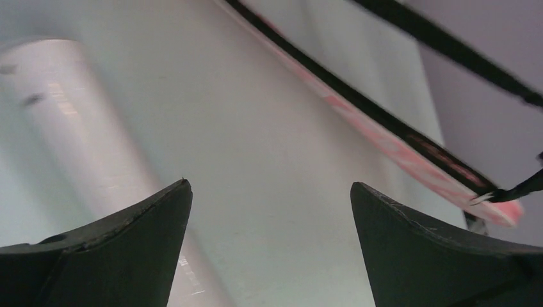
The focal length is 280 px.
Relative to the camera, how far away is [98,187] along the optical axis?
0.929 feet

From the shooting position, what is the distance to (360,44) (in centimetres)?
52.9

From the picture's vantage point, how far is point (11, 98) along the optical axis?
0.26 m

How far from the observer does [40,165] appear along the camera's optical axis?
261 mm

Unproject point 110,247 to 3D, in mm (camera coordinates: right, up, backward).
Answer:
(-46, -26, -76)

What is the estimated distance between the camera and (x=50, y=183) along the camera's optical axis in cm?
26.3

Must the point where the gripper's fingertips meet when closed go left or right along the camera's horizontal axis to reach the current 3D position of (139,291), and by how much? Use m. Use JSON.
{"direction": "left", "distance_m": 0.043}

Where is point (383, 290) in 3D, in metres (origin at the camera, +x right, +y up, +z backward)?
(0.042, -0.052, -0.104)

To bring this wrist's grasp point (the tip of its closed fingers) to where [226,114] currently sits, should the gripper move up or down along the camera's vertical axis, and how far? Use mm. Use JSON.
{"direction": "up", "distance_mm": 71}

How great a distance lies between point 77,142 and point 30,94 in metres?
0.06

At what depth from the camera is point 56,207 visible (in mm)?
263

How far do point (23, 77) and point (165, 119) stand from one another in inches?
5.24

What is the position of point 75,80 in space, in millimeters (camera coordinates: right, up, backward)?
(-206, 77, -284)

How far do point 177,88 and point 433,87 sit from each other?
24.08 inches

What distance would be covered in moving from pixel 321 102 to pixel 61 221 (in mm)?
376

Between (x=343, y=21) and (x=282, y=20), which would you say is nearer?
(x=282, y=20)

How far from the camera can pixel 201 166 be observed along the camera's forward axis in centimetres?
34.2

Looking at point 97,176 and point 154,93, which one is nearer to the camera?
point 97,176

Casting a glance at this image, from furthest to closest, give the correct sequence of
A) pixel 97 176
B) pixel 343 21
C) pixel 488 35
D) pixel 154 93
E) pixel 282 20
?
pixel 488 35
pixel 343 21
pixel 282 20
pixel 154 93
pixel 97 176

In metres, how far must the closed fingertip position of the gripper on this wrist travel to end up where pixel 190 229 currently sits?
0.21

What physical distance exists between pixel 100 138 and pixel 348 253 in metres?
0.39

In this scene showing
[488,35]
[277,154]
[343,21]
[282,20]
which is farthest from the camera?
[488,35]

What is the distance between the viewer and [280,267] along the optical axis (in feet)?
1.26

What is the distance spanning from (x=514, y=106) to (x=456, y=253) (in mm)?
714

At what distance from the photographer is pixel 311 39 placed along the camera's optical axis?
46.2cm

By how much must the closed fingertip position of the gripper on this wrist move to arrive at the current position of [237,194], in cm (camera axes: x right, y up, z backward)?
(-4.4, -3.6, -21.3)

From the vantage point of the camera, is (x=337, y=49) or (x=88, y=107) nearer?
(x=88, y=107)
